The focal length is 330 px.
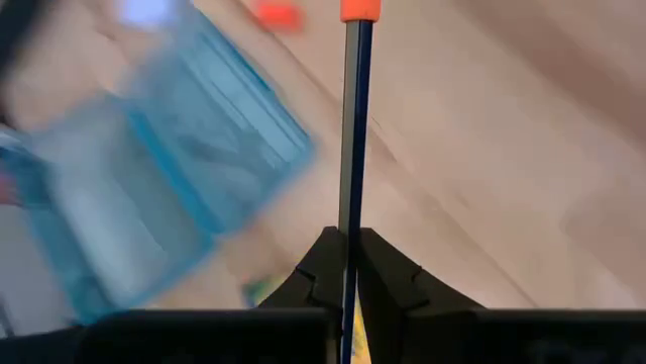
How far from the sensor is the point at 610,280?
21.1 centimetres

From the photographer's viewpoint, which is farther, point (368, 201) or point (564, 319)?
point (368, 201)

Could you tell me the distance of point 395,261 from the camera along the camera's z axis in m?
0.079

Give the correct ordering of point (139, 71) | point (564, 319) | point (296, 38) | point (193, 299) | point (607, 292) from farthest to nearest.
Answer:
1. point (139, 71)
2. point (193, 299)
3. point (296, 38)
4. point (607, 292)
5. point (564, 319)

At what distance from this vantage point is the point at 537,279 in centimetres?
22.6

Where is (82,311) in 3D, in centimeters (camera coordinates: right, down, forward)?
(-27.7, 14.9, 37.8)

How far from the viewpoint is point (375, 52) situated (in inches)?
10.74

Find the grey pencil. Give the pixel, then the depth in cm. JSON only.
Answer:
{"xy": [349, 152], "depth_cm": 9.4}

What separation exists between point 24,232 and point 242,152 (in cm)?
35.2

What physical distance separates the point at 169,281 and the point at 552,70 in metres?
0.386

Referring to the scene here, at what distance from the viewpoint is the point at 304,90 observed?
0.294 metres

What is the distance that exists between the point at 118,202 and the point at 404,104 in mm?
329

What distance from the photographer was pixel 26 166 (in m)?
0.435

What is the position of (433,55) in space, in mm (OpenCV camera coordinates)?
(89, -101, 256)

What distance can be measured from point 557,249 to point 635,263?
42mm

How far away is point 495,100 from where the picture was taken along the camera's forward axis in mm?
239

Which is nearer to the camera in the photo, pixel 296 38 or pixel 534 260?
pixel 534 260

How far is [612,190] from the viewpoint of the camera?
0.213 metres
